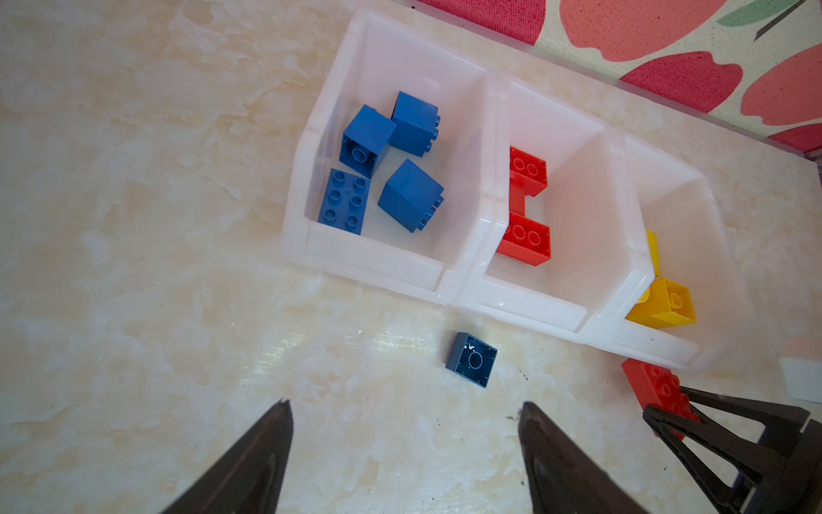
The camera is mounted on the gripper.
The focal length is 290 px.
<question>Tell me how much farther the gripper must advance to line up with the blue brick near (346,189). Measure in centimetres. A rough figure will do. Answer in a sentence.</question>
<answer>That'd be 16 cm.</answer>
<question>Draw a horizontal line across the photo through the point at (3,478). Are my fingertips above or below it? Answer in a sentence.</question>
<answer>The fingertips appear above the point at (3,478) in the photo.</answer>
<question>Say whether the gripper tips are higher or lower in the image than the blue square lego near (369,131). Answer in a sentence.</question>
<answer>The gripper tips are lower in the image.</answer>
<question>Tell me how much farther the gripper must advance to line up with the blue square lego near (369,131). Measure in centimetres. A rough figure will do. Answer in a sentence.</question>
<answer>That'd be 19 cm.</answer>
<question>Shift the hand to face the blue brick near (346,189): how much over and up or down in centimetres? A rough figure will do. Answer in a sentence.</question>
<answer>5 cm left and 3 cm up should do it.</answer>
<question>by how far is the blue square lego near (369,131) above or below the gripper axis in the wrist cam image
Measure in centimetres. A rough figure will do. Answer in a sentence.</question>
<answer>Go 6 cm up.</answer>
